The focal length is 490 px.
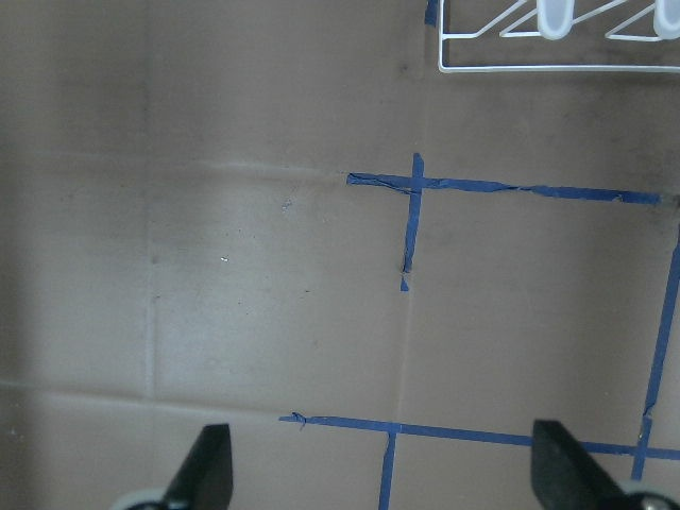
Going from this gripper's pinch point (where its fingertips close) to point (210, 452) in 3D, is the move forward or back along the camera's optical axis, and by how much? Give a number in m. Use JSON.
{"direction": "back", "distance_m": 0.033}

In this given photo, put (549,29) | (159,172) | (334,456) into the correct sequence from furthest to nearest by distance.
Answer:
1. (334,456)
2. (159,172)
3. (549,29)

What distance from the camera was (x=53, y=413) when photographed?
0.515m

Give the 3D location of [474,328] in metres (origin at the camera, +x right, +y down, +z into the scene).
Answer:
(0.125, 0.070, 0.468)

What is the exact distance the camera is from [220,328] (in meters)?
0.486

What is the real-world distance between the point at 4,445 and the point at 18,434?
2.3cm

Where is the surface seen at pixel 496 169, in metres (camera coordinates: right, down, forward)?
(0.138, -0.077, 0.442)

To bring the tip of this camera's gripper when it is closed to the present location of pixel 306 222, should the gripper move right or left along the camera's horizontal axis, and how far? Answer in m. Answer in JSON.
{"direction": "left", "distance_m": 0.045}

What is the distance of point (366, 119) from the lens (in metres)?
0.443

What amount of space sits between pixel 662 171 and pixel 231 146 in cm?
38.5

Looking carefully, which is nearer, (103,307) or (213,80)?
(213,80)

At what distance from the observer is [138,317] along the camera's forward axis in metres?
0.490

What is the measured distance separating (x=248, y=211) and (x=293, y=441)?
0.235 m

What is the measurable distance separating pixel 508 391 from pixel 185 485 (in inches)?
16.52

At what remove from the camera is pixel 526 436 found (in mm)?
481

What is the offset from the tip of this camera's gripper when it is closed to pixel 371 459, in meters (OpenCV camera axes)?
(0.017, 0.148, 0.337)

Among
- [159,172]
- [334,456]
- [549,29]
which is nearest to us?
[549,29]

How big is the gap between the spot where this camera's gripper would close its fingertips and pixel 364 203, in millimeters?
314

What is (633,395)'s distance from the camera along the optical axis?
1.532 ft

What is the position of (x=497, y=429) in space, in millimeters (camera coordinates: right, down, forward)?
(152, 171, 482)

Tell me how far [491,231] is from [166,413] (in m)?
0.370

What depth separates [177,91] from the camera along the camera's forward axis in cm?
45.1

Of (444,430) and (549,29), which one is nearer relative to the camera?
(549,29)

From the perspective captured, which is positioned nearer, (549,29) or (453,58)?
(549,29)

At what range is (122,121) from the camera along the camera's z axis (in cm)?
46.0

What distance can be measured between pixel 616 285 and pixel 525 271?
0.273ft

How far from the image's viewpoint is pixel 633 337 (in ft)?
1.502
